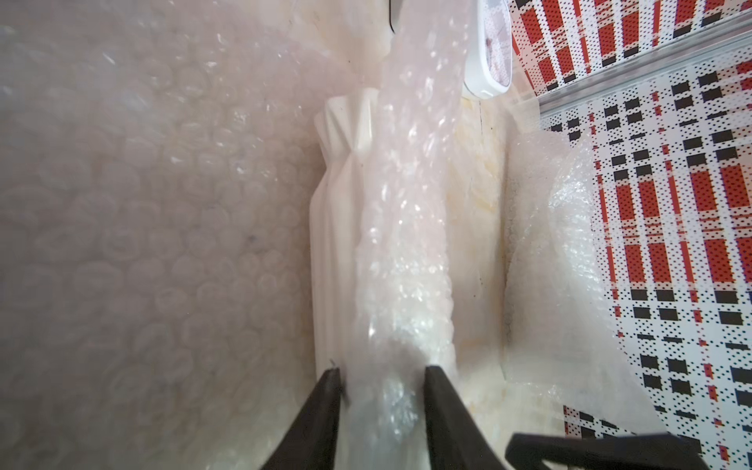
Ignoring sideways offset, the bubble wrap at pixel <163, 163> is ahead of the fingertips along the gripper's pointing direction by 3.2 cm.
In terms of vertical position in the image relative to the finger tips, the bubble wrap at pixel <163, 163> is further up.
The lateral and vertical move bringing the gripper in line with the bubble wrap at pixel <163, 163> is 7.7 cm to the left and 6.6 cm up.
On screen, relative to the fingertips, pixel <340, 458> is lower.
